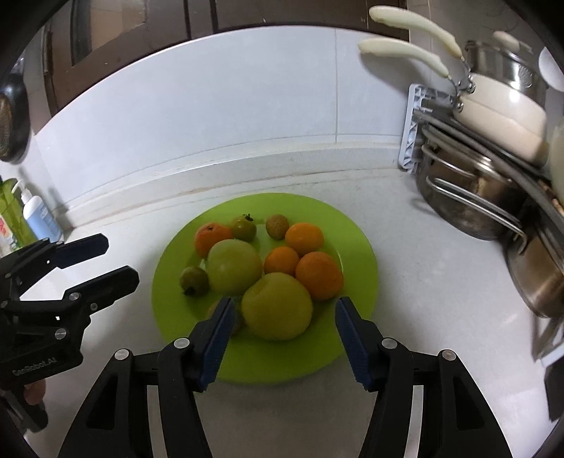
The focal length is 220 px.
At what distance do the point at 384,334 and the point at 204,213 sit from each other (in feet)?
0.789

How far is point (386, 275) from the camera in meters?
0.201

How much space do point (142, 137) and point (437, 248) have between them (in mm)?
451

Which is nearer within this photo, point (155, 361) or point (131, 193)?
point (155, 361)

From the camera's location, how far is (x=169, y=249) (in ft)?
0.722

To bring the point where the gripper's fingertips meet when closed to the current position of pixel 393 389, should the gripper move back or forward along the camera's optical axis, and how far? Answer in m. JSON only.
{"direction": "back", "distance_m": 0.079}

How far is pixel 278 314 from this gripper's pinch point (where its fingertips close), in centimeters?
1.5

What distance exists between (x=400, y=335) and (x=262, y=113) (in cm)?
32.7

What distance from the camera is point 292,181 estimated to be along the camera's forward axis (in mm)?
336

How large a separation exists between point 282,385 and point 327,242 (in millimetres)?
144

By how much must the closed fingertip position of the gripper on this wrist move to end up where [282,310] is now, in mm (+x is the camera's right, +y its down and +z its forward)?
(-3, 9, 9)

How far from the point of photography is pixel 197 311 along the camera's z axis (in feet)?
0.585

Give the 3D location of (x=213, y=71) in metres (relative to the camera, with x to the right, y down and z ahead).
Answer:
(-0.100, -0.236, 0.221)

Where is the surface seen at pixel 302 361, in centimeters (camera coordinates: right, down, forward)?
(1.2, 8.5, 13.7)

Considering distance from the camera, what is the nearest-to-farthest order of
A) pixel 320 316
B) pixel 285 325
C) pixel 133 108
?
pixel 285 325, pixel 320 316, pixel 133 108

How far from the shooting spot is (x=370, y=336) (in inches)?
3.13

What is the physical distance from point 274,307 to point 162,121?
312 mm

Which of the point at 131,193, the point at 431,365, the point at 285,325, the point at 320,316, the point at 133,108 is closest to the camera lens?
the point at 431,365

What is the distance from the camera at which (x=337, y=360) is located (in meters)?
0.149

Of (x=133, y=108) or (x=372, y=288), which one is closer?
(x=372, y=288)

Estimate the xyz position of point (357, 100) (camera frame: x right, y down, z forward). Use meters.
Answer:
(0.115, -0.224, 0.277)

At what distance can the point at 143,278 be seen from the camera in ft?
0.711

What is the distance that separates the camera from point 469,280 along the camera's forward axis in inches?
7.09

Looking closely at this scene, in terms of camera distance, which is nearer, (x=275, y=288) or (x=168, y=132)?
(x=275, y=288)

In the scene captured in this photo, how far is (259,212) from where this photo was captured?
10.31 inches

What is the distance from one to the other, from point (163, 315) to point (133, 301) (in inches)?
2.69

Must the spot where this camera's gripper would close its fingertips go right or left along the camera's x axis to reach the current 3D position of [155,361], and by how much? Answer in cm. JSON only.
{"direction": "left", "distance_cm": 5.4}
